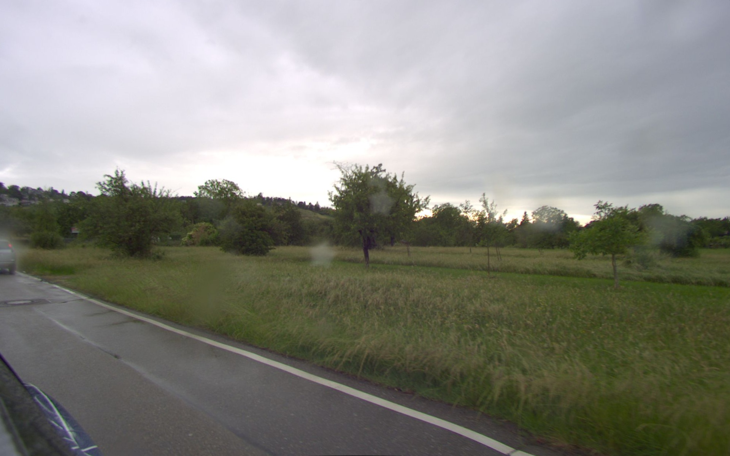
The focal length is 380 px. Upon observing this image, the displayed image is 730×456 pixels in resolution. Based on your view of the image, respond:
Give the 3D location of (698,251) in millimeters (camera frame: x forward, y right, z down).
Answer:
(35394, 31673, 2278)

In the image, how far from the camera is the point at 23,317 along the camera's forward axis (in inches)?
310

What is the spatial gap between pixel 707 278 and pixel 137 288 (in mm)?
21115

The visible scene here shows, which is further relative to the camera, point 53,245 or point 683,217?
point 683,217

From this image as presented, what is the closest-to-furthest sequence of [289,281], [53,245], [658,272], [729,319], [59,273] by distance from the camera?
[729,319], [289,281], [59,273], [658,272], [53,245]

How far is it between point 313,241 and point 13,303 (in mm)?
59761

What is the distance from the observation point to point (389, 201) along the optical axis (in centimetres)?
2138

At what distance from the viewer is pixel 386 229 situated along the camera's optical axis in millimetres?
21211

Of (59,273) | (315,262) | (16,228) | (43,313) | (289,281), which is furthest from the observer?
(16,228)

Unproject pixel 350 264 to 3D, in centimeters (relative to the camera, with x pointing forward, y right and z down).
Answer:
(2913, -66, 281)

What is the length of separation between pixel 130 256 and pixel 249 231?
8276 mm

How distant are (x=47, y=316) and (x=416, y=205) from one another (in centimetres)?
1776

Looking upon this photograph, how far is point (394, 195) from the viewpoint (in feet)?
73.7

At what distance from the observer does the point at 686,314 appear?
23.5ft

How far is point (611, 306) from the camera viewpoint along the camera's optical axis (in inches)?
305

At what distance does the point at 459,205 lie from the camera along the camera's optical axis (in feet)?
59.0

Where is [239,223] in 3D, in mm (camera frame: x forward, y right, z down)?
(29843, -9405, -226)

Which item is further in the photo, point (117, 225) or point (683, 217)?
point (683, 217)

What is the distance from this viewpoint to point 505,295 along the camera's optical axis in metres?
9.05

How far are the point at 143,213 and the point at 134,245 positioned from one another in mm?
2548

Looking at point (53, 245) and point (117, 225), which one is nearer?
point (117, 225)

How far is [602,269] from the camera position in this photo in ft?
67.5

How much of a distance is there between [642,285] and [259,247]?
24152mm
